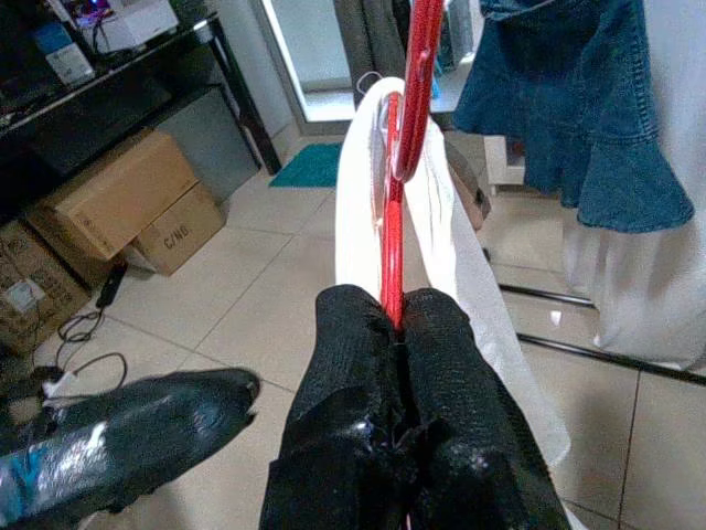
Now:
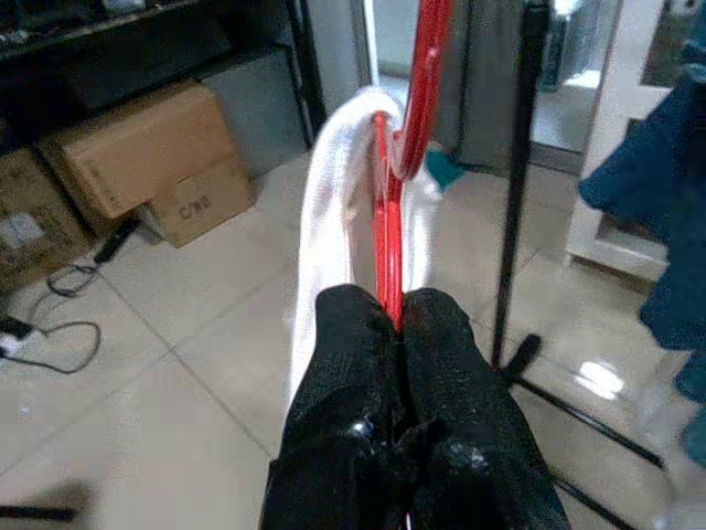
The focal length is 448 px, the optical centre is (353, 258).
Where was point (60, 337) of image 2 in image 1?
[89, 371]
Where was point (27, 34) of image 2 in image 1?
[10, 116]
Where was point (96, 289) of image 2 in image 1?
[107, 328]
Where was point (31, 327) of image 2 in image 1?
[62, 370]
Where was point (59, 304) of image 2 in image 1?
[78, 348]
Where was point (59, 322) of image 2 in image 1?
[83, 362]
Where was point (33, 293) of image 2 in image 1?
[50, 346]
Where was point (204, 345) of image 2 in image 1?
[219, 337]
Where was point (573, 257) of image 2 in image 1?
[496, 187]
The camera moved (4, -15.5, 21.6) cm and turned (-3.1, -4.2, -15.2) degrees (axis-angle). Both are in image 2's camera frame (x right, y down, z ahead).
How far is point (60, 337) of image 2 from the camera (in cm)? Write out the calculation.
Match in image 1: (89, 371)
Lens distortion: small
Corrected for the turn = (89, 371) rotated by (3.1, 4.2, 15.2) degrees = (117, 277)
Parallax in y = 277 - 337 = -60 px
Pixels from centre = 277 - 258 = 19 px
Depth = (focal length * move down - pixels from centre * move ahead) / parallax = (448 * (-15.5) - 19 * 21.6) / (-60) = (-6944 - 410.4) / (-60) = -7354.4 / (-60) = 122.6 cm
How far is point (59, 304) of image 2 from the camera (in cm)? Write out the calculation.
Match in image 1: (78, 348)
Lens distortion: small
Corrected for the turn = (78, 348) rotated by (3.1, 4.2, 15.2) degrees = (112, 253)
Parallax in x = 112 - 59 = 53 px
Pixels from centre = 112 - 353 = -241 px
Depth = (focal length * move right - pixels from centre * move ahead) / parallax = (448 * 4 - (-241) * 21.6) / 53 = (1792 - (-5205.6)) / 53 = 6997.6 / 53 = 132.0 cm
